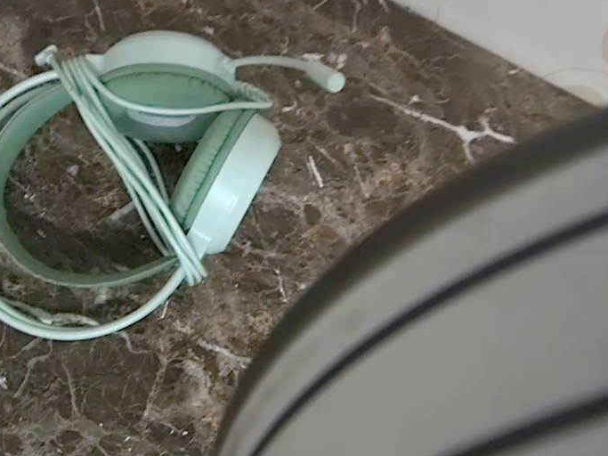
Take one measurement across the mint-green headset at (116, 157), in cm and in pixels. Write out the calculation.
True span ~ 17.8 cm
Edge pixels: (17, 85), (230, 240)
Span in pixels = sqrt((230 - 17)**2 + (240 - 85)**2) = 263 px
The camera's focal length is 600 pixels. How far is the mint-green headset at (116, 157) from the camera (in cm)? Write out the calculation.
Distance = focal length * true span / span in pixels = 600 * 17.8 / 263 = 40.6 cm
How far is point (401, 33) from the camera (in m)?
0.57
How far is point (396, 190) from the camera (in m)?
0.52
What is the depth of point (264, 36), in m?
0.53
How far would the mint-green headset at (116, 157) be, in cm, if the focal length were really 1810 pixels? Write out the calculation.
Distance = focal length * true span / span in pixels = 1810 * 17.8 / 263 = 122.5 cm
